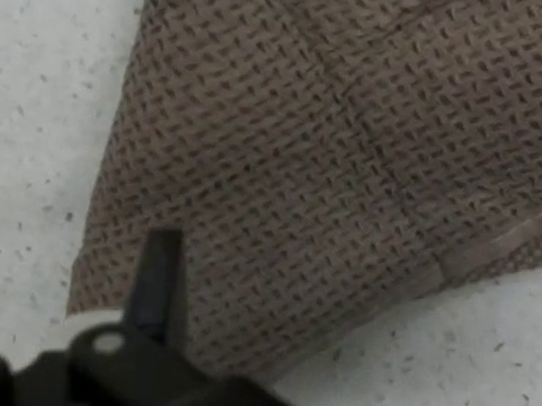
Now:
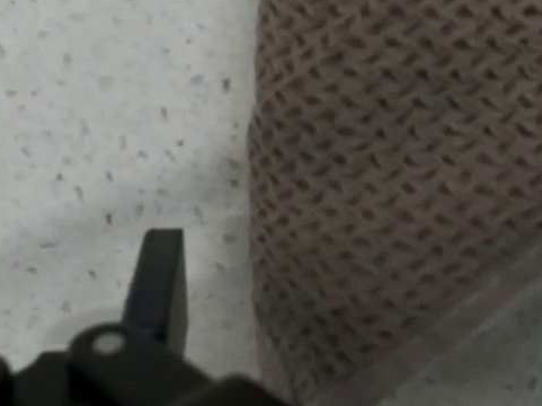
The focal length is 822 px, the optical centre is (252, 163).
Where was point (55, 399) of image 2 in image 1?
on the gripper
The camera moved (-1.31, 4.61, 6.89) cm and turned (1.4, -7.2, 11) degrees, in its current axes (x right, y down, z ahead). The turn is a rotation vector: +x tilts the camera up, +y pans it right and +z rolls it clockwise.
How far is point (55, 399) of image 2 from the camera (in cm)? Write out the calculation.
Same point in image 1: it moves with the camera, so can't triangulate
Depth ~ 11.0 cm
